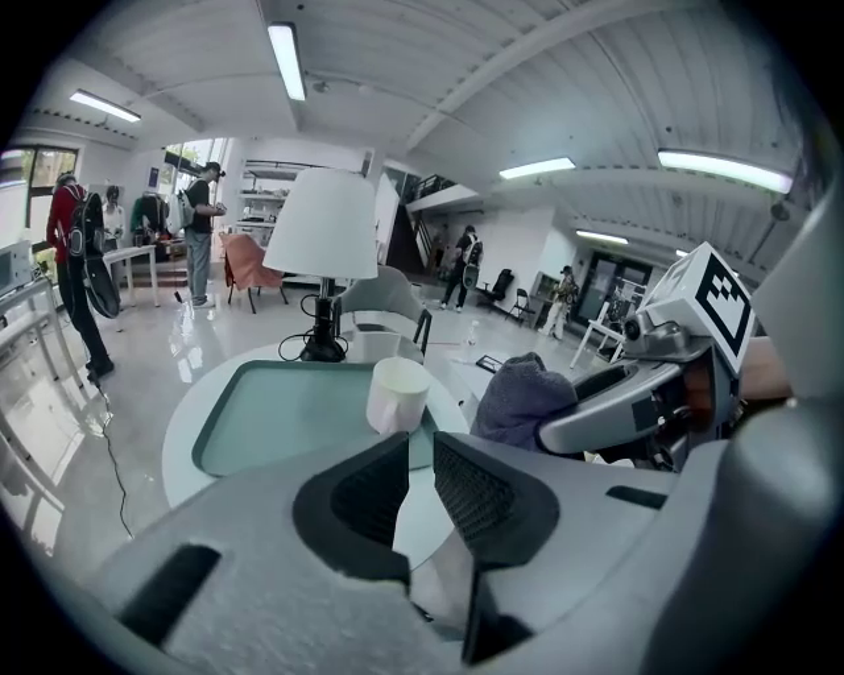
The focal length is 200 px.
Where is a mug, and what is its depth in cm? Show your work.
Position in the image: (400, 385)
Edges: (369, 391), (425, 401)
Size in pixels = √((425 − 369)² + (401 − 391)²) = 57 px
Actual size ≈ 7.4 cm
Distance from the camera = focal length × actual size ÷ size in pixels = 200 × 7.4 ÷ 57 = 26.0 cm
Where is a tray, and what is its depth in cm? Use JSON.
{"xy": [277, 411], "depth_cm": 25.3}
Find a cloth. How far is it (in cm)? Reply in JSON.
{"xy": [525, 394], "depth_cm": 11.2}
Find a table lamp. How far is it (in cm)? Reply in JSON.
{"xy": [323, 232], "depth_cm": 25.7}
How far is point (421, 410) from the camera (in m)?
0.27
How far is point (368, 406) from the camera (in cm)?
27.0
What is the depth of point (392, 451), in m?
0.09
